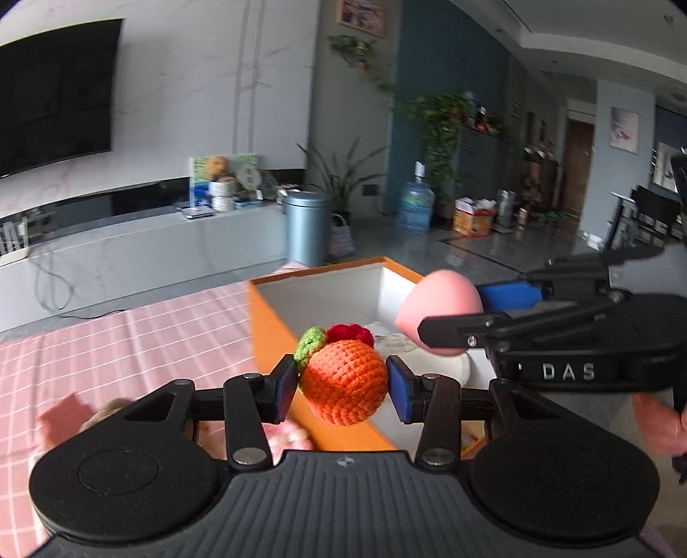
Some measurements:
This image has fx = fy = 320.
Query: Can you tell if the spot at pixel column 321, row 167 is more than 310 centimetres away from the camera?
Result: nope
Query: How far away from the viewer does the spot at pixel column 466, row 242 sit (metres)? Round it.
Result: 2.44 metres.
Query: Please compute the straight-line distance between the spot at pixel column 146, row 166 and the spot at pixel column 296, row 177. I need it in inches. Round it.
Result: Roughly 36 inches in a straight line.
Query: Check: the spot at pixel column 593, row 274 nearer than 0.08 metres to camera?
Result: nope
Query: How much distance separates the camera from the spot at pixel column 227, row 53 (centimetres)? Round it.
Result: Somewhere near 130 centimetres.
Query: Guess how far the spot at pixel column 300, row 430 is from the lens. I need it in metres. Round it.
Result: The depth is 0.27 metres.
